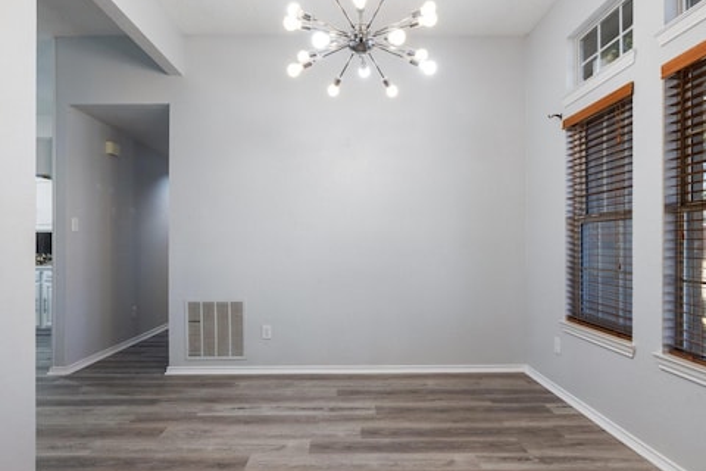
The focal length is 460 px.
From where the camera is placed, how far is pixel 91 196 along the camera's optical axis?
4.75 metres

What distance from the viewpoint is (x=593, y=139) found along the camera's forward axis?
329cm

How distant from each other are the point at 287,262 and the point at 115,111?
2259 mm

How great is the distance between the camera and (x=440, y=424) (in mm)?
3023

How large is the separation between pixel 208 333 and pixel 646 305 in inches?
138

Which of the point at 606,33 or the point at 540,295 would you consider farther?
the point at 540,295

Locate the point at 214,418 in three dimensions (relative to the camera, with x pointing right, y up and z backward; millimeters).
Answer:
(-964, -1273, -3147)

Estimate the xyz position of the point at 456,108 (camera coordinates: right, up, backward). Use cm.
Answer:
(97, 119, -436)

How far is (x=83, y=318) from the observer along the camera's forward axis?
4540 millimetres

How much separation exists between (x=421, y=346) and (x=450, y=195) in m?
1.46

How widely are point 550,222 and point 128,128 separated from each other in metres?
4.54

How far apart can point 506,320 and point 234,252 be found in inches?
104

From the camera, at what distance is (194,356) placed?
4283 millimetres

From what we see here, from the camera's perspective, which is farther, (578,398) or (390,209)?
(390,209)

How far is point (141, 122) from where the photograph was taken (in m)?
4.98

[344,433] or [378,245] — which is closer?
[344,433]

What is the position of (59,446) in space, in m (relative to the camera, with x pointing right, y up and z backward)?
(-1.74, -1.26, -2.69)

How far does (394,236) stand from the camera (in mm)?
4330

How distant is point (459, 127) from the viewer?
171 inches

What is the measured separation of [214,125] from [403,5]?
1.98 meters

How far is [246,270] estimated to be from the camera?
170 inches
